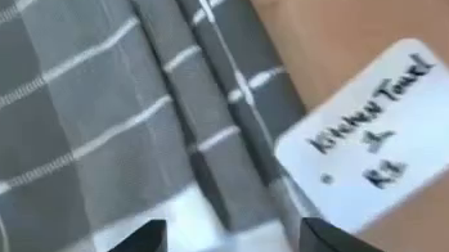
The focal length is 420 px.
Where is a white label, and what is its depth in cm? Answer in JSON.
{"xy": [386, 116], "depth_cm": 13.3}
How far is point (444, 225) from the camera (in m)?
0.127
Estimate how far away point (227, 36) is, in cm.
14.5
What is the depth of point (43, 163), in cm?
15.6
